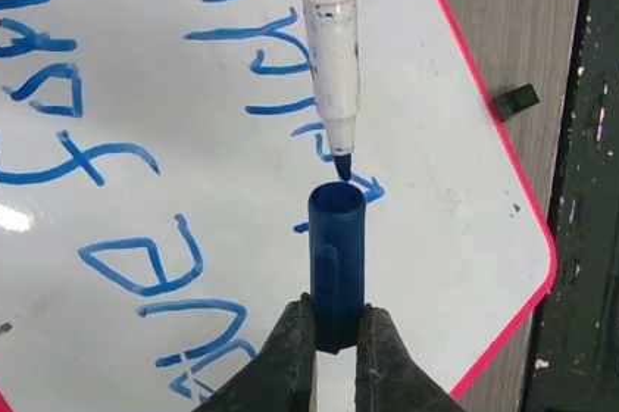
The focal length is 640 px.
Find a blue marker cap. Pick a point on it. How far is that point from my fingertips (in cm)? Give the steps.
Where the fingertips would meet: pixel (333, 316), depth ≈ 14.9 cm
Blue marker cap: pixel (337, 199), depth ≈ 12.1 cm
Ahead = object depth - fingertip depth = 12.1 - 14.9 = -2.8 cm
Right of the fingertips ≈ 0.1 cm
Down from the fingertips ≈ -2.5 cm
Total distance = √(ahead² + right² + down²) = √((-2.8)² + 0.1² + (-2.5)²) = 3.8 cm
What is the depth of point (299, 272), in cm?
27.1
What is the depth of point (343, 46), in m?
0.103
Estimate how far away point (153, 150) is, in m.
0.237
